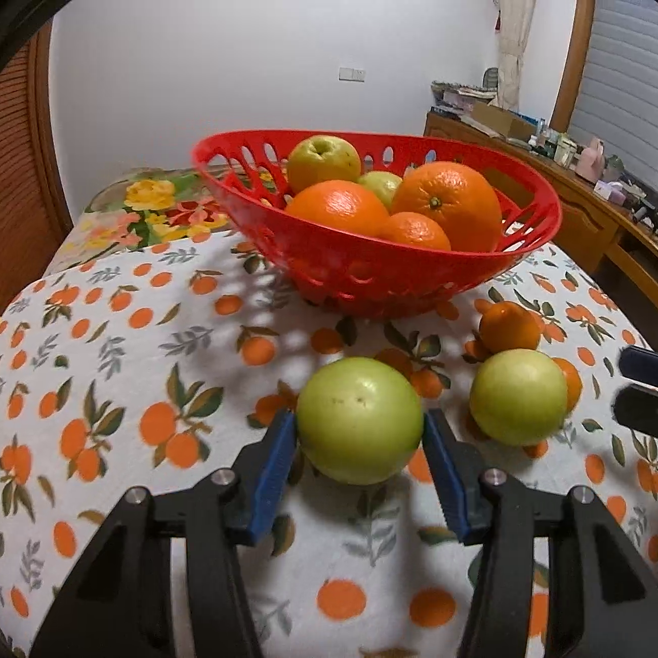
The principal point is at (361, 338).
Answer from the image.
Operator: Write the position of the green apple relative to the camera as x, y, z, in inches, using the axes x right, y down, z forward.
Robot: [0.0, 1.1, 3.9]
